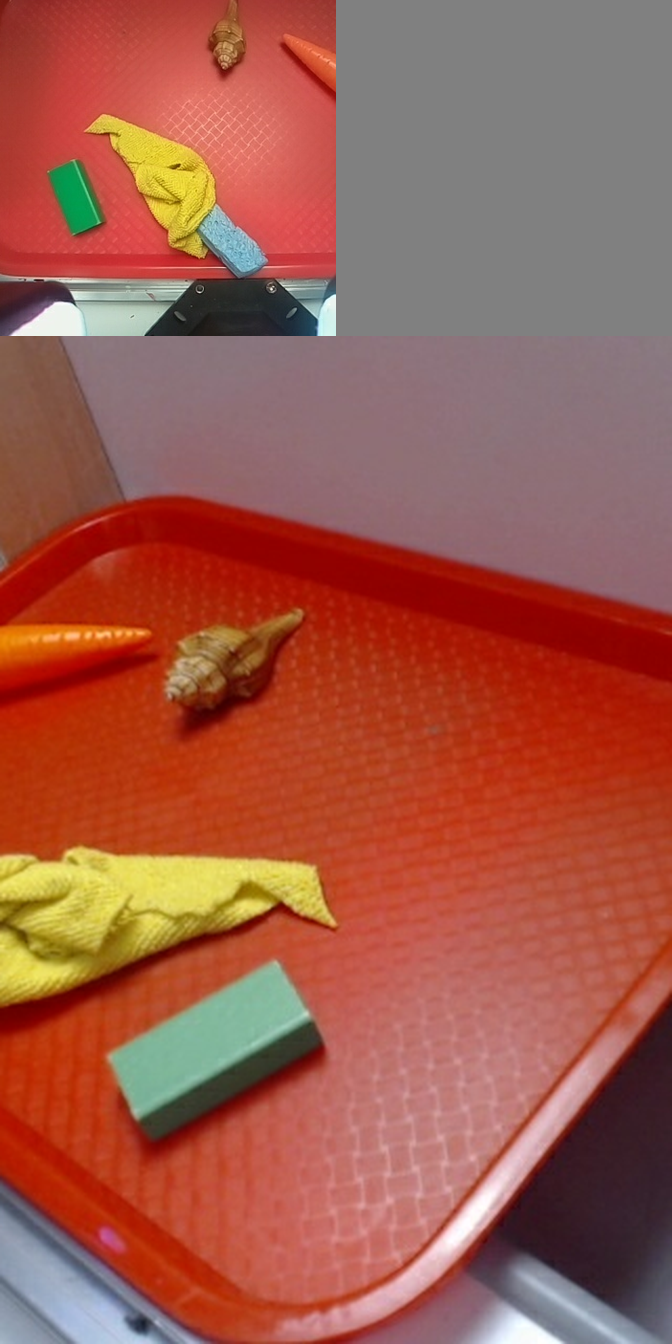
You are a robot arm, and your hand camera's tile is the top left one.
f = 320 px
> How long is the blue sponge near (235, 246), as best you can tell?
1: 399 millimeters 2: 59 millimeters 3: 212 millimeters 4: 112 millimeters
2
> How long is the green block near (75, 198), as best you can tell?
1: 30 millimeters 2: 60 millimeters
2
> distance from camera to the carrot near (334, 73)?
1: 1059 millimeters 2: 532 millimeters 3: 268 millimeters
3
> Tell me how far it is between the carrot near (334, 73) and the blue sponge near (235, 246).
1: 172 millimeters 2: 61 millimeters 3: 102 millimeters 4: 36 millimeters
1
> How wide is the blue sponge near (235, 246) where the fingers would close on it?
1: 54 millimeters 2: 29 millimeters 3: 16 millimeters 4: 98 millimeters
2
